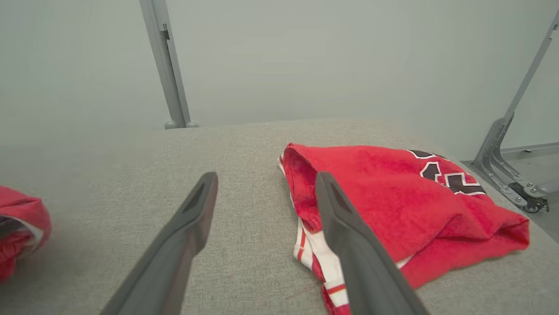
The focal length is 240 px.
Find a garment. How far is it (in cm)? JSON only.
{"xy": [443, 229], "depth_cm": 21.0}
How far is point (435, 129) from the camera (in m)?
0.818
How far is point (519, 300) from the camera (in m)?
0.181
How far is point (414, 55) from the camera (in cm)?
67.1
